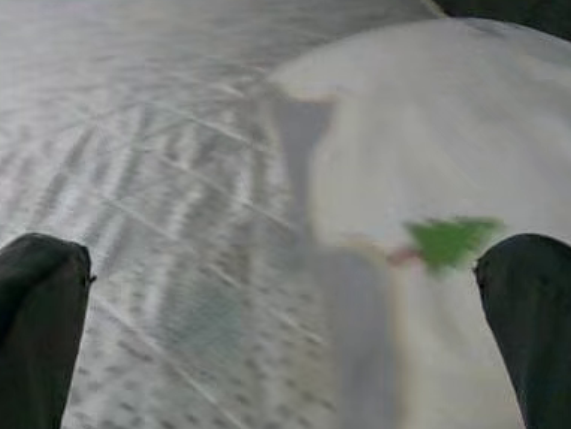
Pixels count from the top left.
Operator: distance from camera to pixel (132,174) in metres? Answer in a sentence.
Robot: The depth is 0.65 meters.
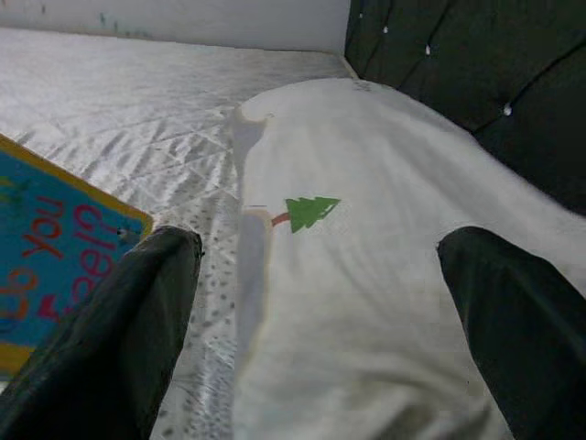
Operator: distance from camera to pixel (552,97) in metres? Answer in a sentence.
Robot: The depth is 0.40 meters.
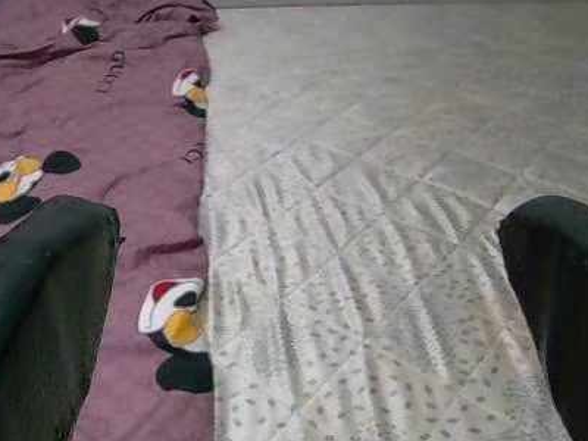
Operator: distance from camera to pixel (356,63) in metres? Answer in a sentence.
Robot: The depth is 1.09 meters.
